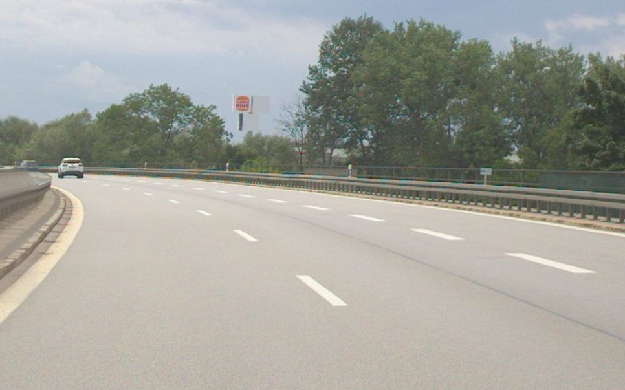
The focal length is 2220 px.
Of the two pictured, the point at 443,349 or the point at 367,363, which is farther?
the point at 443,349

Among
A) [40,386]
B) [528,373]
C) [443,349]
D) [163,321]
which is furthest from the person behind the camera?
[163,321]

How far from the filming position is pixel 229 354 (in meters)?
16.7

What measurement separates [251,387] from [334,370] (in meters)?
1.26

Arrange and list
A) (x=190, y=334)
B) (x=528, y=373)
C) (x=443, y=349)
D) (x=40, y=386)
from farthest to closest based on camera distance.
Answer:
(x=190, y=334), (x=443, y=349), (x=528, y=373), (x=40, y=386)

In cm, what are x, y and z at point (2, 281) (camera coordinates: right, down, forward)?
(-349, 97, 2490)

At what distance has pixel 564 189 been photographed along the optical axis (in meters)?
56.2

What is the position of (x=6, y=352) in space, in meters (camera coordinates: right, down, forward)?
(-2.30, 1.18, 16.63)

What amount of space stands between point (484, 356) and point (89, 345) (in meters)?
3.14

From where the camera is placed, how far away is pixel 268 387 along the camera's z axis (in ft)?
47.0

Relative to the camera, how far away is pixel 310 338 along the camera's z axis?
18.2 metres

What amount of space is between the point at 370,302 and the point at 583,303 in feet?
7.21

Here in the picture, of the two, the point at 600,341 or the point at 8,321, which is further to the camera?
the point at 8,321

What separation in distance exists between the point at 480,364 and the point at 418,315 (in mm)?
4441

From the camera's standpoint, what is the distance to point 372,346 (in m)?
17.3

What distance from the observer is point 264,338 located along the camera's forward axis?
1822 centimetres

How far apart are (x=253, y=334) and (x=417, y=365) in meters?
3.01

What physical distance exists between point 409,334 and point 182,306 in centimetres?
410

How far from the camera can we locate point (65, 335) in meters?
18.3

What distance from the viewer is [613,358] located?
16420 mm

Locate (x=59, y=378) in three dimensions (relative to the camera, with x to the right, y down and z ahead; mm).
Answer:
(-1702, 1223, 14874)

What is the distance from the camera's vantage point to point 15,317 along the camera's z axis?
1999 centimetres

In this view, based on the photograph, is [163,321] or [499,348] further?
[163,321]
